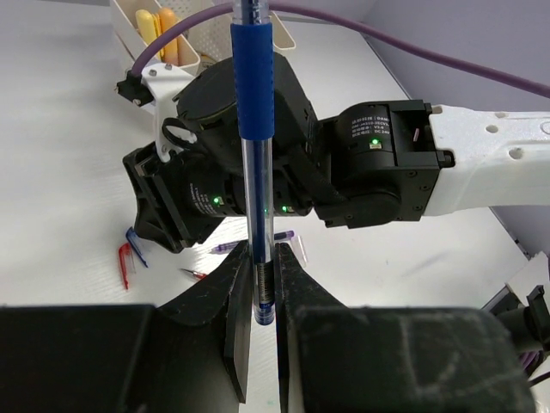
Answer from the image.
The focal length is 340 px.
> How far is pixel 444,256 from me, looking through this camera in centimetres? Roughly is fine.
Roughly 59 centimetres.
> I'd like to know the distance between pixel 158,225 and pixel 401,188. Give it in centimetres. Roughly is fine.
Roughly 23 centimetres.
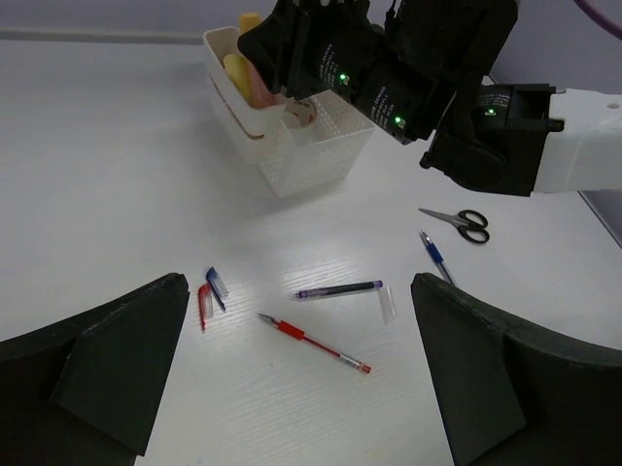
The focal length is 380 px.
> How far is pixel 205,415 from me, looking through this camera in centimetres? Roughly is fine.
Roughly 35 centimetres.
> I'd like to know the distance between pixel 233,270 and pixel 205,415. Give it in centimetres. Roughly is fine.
Roughly 15 centimetres.
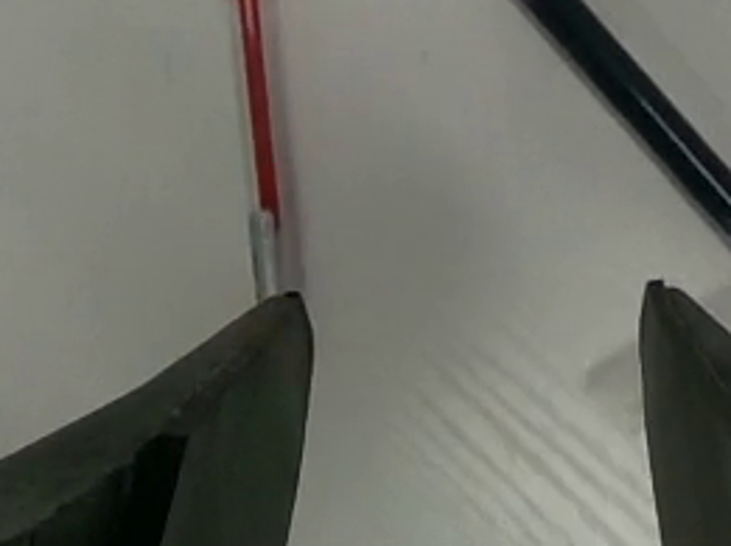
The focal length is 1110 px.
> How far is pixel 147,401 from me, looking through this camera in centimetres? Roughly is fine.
Roughly 11 centimetres.
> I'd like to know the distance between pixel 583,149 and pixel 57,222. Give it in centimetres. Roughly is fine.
Roughly 12 centimetres.
